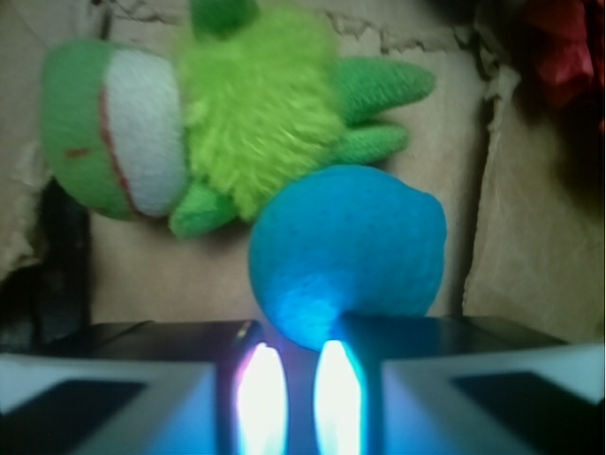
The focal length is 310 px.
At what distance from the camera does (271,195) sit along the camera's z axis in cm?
6.2

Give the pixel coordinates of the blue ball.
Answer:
(347, 252)

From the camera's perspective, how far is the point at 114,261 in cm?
8.4

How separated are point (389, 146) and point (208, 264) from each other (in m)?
0.057

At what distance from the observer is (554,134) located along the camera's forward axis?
0.261 ft

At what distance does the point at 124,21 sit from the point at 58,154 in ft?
0.169

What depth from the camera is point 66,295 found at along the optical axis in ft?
0.254

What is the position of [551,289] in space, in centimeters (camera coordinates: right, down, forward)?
(7.2, 1.6, 7.9)

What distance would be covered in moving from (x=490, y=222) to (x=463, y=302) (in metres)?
0.022

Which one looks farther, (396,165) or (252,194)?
(396,165)

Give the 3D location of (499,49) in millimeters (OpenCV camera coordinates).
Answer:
(55, -47, 75)

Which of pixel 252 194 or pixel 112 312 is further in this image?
pixel 112 312

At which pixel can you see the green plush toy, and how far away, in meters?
(218, 123), 0.057 meters

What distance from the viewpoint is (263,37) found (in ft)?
0.184

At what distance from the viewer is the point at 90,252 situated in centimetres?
8.3

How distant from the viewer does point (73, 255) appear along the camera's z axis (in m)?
0.078

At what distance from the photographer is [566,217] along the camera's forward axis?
0.080 meters

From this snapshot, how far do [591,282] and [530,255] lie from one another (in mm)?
23
